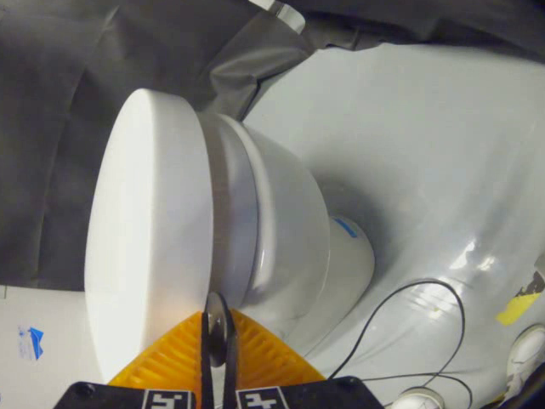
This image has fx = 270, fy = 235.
Judging from the image, how far is the spot at [27, 139] from the spot at [184, 278]? (Unit: inches) No need to be exact.
~32 inches
Estimate the distance from the camera to the spot at [48, 109]. (Unit: inches) No need to be exact.
~21 inches
Can you measure the spot at [158, 81] to the spot at [48, 109]? (Unit: inches) No need to be exact.
~14 inches
From the spot at [408, 214], how far is the spot at [402, 337]? (Unit: inches) No need to be exact.
~10 inches
